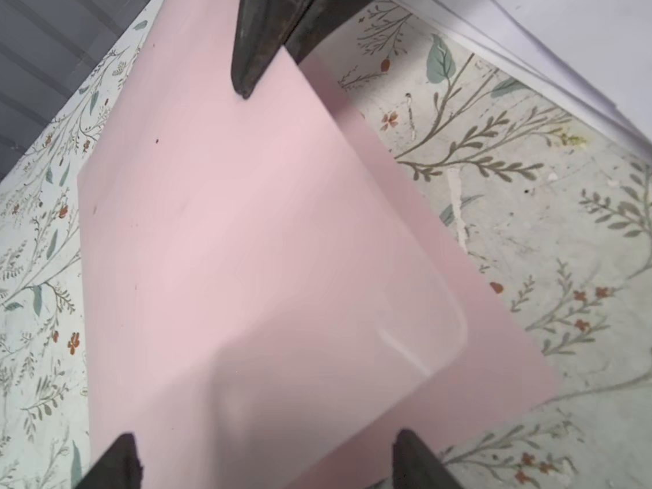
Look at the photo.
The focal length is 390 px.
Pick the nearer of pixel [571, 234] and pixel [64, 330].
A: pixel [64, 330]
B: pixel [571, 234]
B

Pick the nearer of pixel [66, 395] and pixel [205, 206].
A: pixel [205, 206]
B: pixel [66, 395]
A

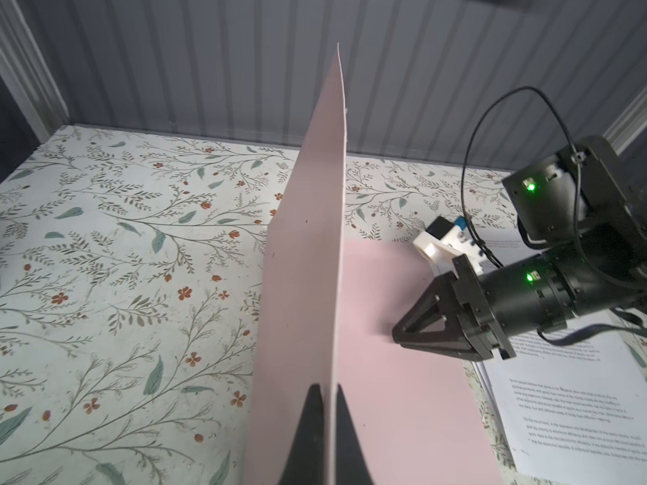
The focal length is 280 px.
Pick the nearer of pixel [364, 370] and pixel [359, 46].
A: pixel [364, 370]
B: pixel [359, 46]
A

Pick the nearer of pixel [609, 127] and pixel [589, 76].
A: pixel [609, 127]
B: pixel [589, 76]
B

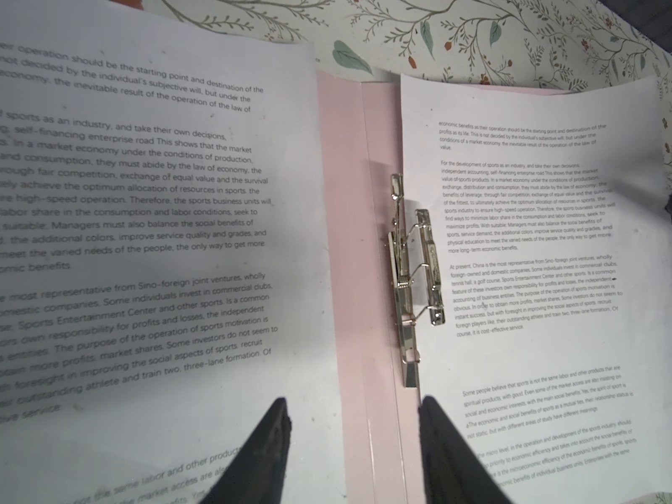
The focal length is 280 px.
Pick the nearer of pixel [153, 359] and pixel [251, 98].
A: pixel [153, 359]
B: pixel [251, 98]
A

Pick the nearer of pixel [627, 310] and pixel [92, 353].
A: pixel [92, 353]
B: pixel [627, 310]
A

